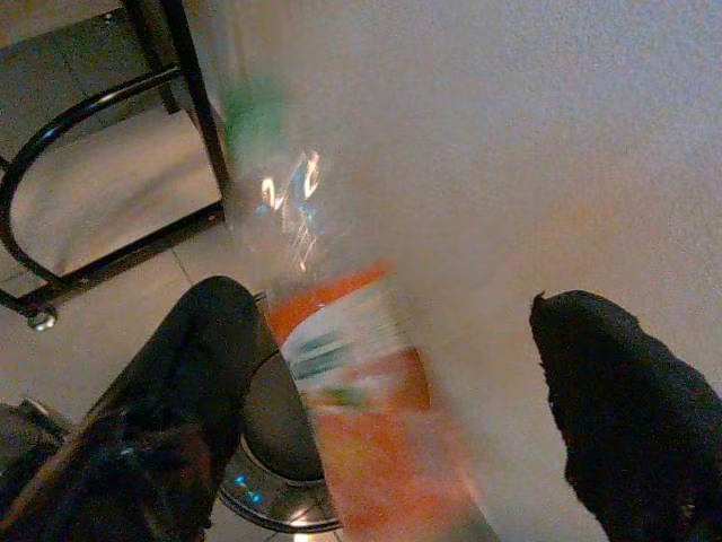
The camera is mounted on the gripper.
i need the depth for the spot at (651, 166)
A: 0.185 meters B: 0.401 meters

A

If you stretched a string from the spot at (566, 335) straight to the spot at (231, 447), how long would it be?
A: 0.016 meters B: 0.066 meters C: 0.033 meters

B

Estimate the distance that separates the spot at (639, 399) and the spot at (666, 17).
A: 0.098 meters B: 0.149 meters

B

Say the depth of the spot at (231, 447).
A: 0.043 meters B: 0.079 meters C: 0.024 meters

B

